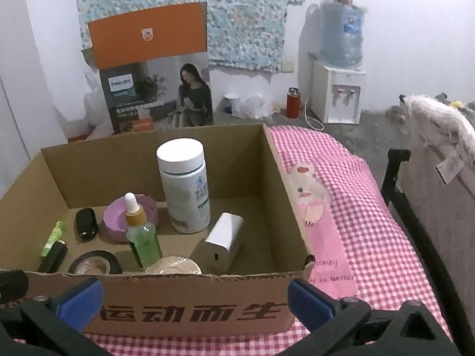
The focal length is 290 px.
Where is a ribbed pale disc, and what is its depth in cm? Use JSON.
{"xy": [173, 265], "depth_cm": 28.4}
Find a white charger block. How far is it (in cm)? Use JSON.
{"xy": [222, 242], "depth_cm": 30.3}
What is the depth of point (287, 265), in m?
0.255
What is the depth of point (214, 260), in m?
0.319
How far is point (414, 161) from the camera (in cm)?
61.5
